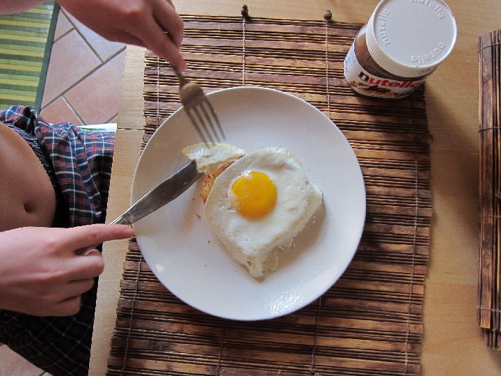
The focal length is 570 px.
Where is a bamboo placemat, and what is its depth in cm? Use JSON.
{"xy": [383, 249], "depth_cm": 61.1}
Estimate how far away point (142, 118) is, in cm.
63.9
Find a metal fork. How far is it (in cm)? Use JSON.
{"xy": [200, 110], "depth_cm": 61.0}
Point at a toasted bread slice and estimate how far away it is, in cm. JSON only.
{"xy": [211, 180], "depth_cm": 61.0}
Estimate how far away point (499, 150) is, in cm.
59.0
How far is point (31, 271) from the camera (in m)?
0.52
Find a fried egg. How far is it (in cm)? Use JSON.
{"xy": [261, 206], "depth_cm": 59.0}
